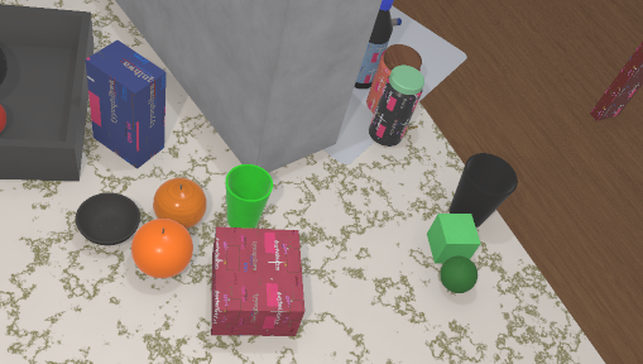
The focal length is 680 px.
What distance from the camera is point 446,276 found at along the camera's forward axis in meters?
1.003

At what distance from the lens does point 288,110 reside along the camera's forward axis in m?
1.008

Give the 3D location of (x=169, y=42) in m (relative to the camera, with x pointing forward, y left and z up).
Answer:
(1.160, 0.255, 0.235)

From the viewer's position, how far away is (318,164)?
1140 mm

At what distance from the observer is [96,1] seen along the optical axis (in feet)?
4.201

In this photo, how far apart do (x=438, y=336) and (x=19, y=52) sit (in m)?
0.832

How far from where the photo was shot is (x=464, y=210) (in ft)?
3.561

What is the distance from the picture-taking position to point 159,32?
117.8 centimetres

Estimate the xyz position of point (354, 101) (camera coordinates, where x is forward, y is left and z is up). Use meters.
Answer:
(1.253, -0.061, 0.147)

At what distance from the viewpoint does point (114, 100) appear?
3.205 ft

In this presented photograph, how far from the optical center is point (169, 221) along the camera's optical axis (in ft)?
3.044

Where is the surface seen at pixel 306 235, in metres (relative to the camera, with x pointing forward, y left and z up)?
(1.045, 0.023, -0.084)

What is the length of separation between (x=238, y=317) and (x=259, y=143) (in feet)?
0.931

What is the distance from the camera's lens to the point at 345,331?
955 mm
